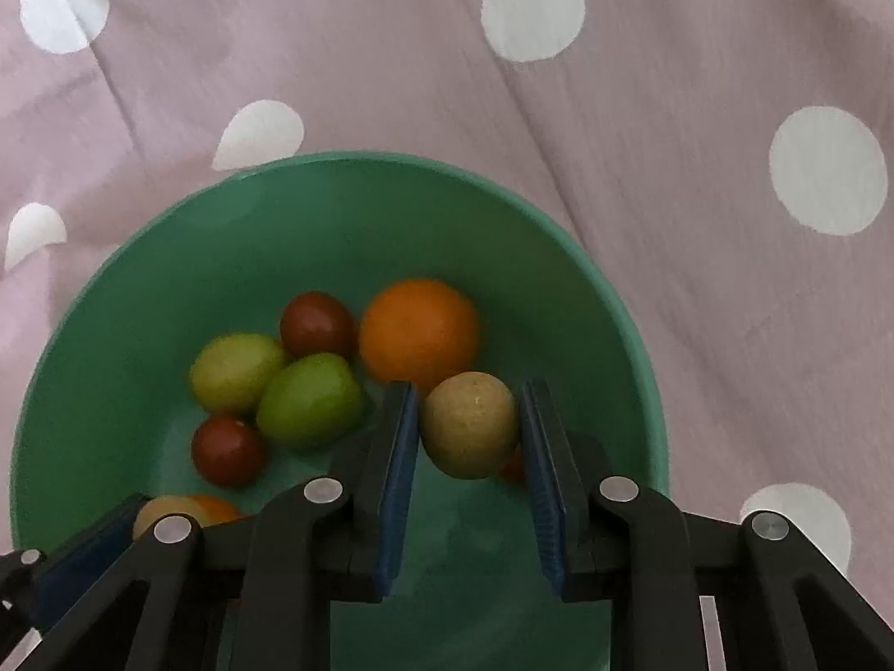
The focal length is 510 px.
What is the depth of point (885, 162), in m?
0.192
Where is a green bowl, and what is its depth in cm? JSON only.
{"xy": [469, 666], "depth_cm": 12.7}
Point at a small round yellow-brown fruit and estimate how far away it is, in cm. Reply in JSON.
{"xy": [469, 414], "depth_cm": 11.3}
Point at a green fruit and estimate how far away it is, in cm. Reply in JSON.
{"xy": [309, 406], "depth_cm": 17.0}
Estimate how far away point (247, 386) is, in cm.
18.1
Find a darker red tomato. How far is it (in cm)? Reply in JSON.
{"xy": [227, 451], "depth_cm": 16.8}
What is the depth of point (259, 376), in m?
0.183
